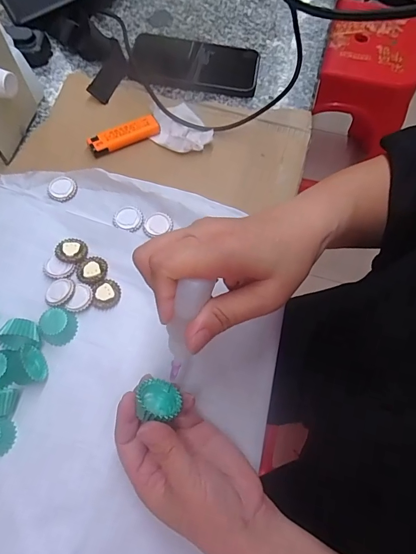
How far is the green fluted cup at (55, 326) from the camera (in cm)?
33.0
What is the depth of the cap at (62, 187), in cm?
39.0
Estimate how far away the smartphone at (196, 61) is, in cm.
48.7
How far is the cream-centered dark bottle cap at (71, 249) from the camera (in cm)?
36.0
